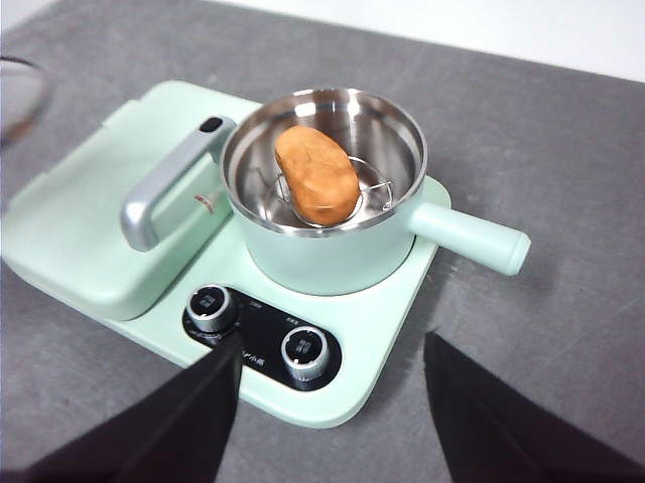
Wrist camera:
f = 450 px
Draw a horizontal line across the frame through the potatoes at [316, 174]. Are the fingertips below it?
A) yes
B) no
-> A) yes
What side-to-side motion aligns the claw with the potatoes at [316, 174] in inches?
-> 0.4 in to the left.
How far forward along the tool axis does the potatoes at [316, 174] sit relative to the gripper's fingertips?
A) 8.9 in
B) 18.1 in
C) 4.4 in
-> A) 8.9 in
